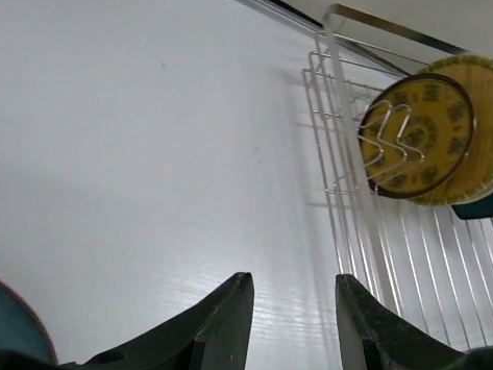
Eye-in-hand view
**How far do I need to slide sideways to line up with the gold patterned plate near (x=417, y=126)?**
right by 5.2 inches

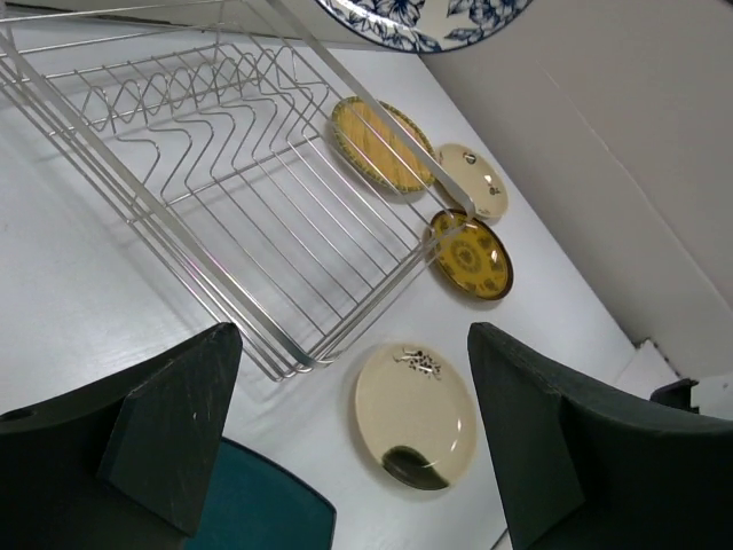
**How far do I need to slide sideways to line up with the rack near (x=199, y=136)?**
left by 7.4 inches

